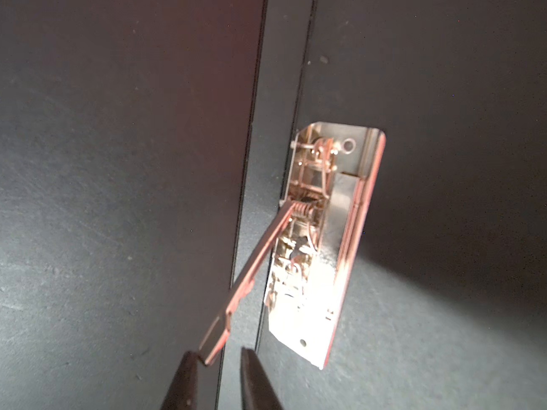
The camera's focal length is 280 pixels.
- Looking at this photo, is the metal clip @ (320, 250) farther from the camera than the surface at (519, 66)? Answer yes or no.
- yes
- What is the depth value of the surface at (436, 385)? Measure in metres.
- 0.114 metres
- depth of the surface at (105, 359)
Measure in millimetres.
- 142 millimetres
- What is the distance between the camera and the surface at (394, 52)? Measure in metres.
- 0.106 metres
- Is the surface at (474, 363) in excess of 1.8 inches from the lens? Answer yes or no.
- yes
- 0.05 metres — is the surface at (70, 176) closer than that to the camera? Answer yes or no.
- no
